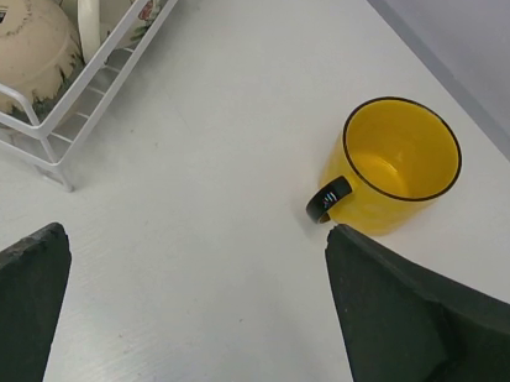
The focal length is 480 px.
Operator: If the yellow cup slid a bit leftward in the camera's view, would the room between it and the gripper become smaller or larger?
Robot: Smaller.
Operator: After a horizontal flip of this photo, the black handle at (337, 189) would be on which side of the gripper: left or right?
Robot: Left.
